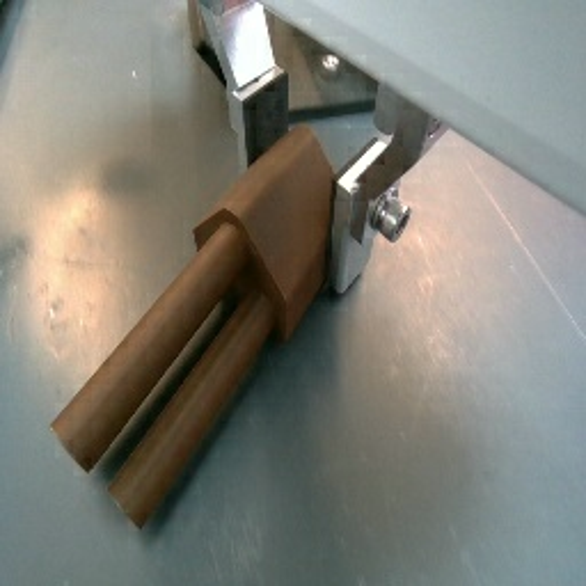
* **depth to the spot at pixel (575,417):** 12 centimetres
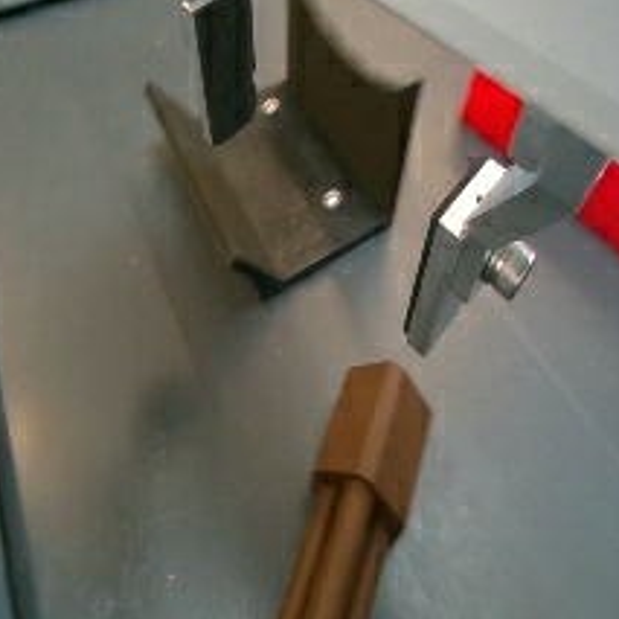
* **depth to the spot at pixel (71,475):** 20 centimetres
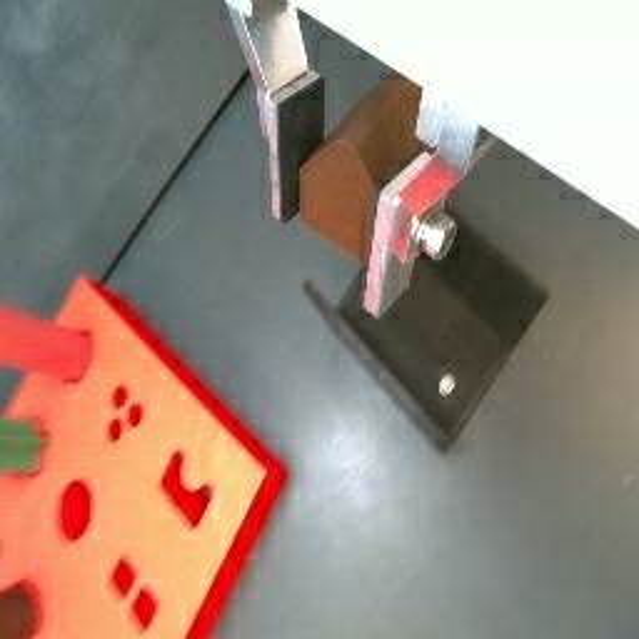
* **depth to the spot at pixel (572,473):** 26 centimetres
